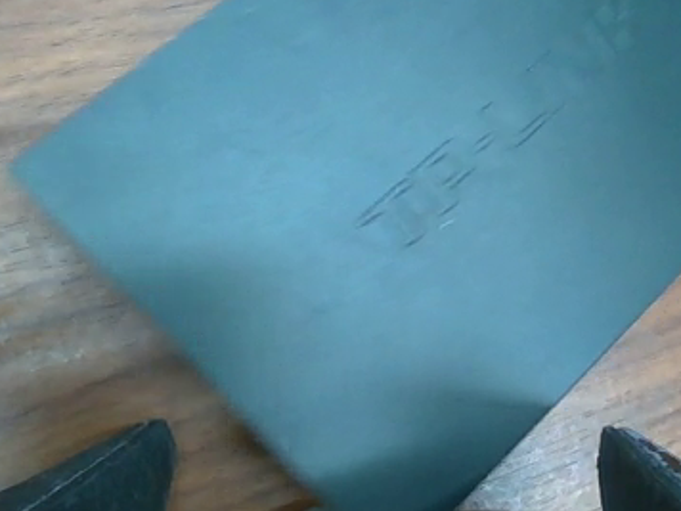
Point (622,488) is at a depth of 12.5 cm.
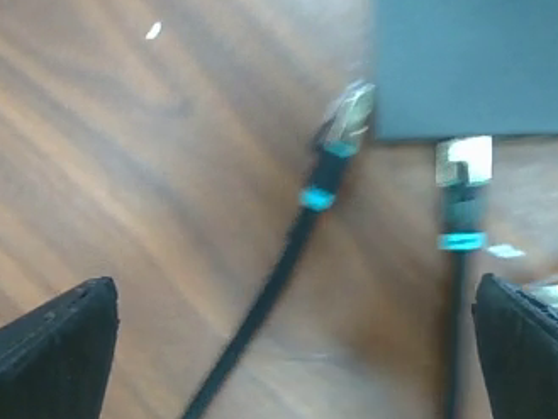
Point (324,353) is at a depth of 23.6 cm.
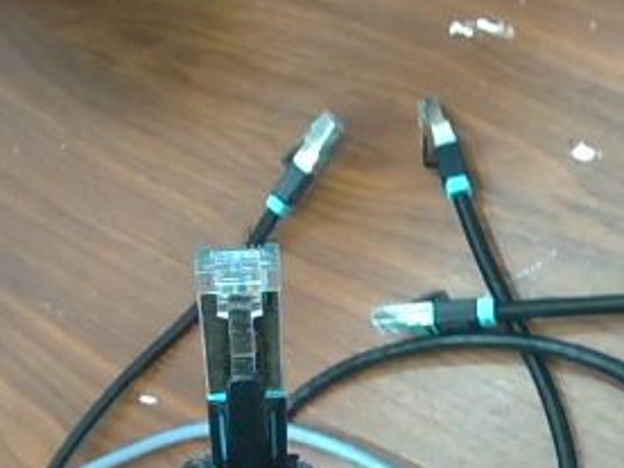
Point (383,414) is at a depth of 33.1 cm.
